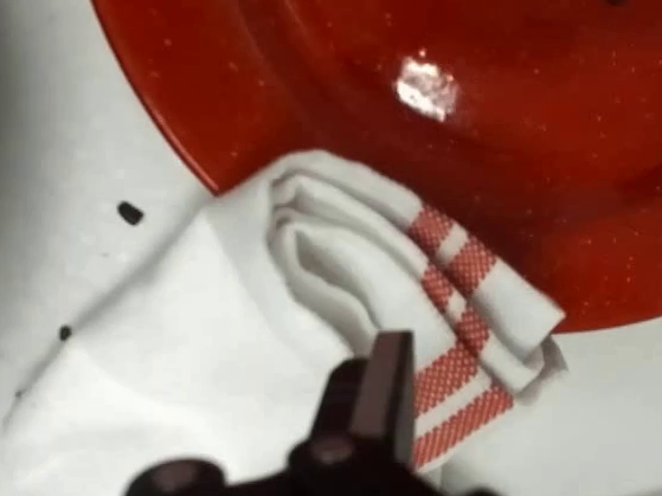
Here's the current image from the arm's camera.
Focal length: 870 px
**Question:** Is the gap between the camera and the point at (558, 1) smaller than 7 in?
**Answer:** nope

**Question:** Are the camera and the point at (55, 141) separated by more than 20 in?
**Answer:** nope

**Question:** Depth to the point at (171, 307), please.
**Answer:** 10.6 in

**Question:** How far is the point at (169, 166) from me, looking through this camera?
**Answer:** 10.7 in

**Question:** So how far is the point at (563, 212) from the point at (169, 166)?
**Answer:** 4.7 in

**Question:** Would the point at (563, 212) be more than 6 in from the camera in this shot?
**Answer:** yep

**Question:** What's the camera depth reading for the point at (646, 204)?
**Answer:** 10.3 in

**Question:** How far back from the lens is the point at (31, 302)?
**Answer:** 11.3 in

